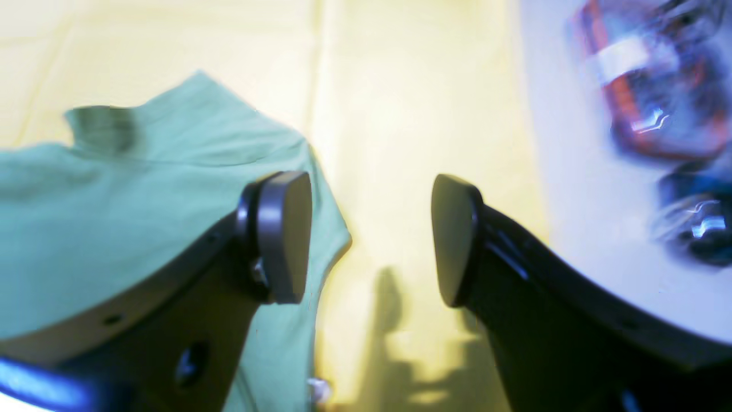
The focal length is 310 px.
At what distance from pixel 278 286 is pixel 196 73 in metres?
0.28

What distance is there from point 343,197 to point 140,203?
0.562 feet

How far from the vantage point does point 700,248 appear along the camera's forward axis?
24.7cm

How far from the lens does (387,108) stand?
30.1 centimetres

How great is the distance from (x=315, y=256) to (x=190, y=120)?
0.17 metres

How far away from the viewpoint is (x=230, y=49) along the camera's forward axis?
1.007ft

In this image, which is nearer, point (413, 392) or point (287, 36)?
point (413, 392)

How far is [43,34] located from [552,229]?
0.50m

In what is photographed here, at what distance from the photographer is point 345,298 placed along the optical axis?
24.6 cm

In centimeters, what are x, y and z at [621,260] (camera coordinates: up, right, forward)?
(-4.4, 20.7, 25.3)

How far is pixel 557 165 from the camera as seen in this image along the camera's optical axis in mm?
286

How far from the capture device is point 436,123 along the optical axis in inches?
11.75

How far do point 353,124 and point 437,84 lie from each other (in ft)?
0.32

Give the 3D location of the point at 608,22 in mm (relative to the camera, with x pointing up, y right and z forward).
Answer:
(196, 257, 330)

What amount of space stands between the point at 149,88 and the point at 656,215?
0.46m

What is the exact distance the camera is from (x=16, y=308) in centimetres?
22.9

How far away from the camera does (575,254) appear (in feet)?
0.84

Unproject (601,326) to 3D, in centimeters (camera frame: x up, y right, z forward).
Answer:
(-2.0, 3.9, 5.1)

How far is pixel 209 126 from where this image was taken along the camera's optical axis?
0.929 ft
